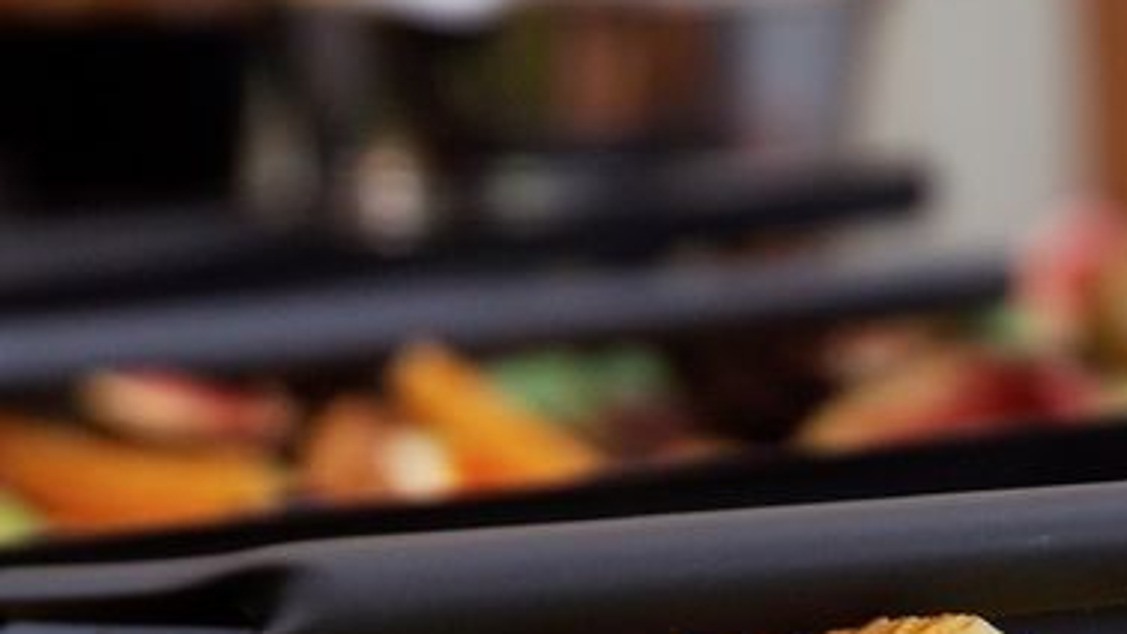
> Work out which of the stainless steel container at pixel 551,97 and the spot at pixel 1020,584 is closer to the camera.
spot at pixel 1020,584
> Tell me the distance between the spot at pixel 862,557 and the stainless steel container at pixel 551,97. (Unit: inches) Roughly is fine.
27
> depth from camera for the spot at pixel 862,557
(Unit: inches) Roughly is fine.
21
